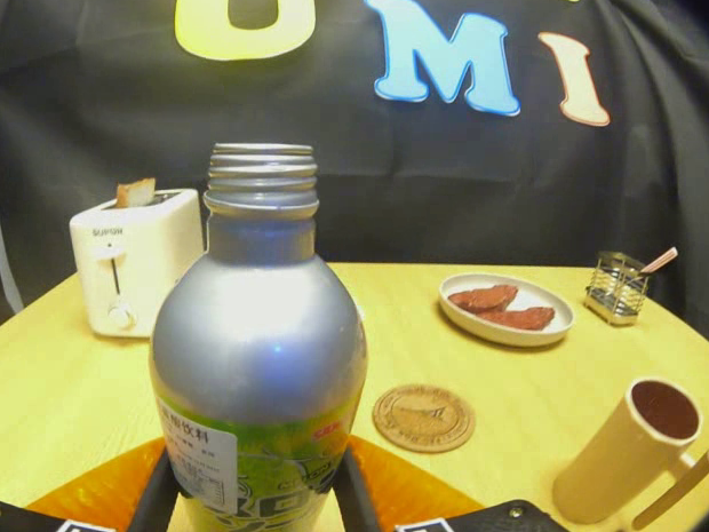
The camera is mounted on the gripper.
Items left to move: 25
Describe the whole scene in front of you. A silver bottle with a green label and no cap stands between orange gripper fingers, close to the camera. Behind it on a light wooden table are a white toaster with bread in it, a white plate of reddish-brown food, a round brown coaster, a beige mug and a small wire holder. A black cloth with colourful cut-out letters hangs at the back.
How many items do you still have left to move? I have 25 items left to move.
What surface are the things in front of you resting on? A light wooden table
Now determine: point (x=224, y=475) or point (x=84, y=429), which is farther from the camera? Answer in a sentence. As for point (x=224, y=475) and point (x=84, y=429), the farther away is point (x=84, y=429).
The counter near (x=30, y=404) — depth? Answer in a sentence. In camera coordinates, the counter near (x=30, y=404) has a depth of 23.0 cm.
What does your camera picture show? It shows a silver and green bottle at the gripper, with a toaster, a plate of food, a coaster and a mug on a table in front of a black cloth.
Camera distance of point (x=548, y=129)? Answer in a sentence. Looking through the camera, point (x=548, y=129) is about 73.2 cm away.
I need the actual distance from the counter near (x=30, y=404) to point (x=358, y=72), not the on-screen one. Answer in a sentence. The real-world distance between the counter near (x=30, y=404) and point (x=358, y=72) is approximately 75.7 cm.
